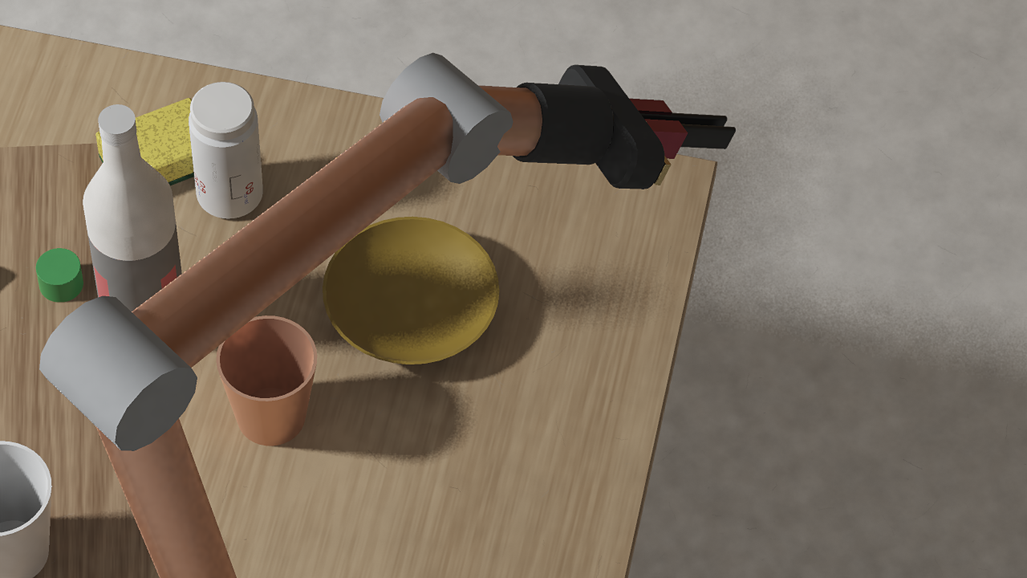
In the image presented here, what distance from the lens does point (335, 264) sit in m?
2.662

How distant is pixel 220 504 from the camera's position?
255.5 cm

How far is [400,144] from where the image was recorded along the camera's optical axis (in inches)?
83.36

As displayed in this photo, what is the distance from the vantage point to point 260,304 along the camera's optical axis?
1.960 m

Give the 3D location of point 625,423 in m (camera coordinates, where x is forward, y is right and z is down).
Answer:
(2.612, 0.099, 0.119)

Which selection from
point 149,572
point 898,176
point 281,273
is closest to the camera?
point 281,273

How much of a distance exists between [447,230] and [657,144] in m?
0.463

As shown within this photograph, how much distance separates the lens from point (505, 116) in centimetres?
219.2

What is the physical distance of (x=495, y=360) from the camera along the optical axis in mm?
2644

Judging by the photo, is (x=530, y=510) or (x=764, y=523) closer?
(x=530, y=510)

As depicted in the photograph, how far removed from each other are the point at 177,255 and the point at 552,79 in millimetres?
1429

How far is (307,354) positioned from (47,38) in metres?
0.489

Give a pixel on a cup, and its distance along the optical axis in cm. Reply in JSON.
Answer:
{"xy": [268, 377], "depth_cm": 260.5}

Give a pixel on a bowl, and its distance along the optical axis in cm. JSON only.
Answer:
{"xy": [411, 291], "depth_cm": 267.7}

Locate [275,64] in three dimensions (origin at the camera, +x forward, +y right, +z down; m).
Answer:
(3.926, -0.317, -0.299)

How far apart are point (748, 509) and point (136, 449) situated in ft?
5.769

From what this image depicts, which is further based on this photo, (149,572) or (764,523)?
(764,523)

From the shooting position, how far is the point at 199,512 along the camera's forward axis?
6.654 feet

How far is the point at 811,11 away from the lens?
4.002 metres
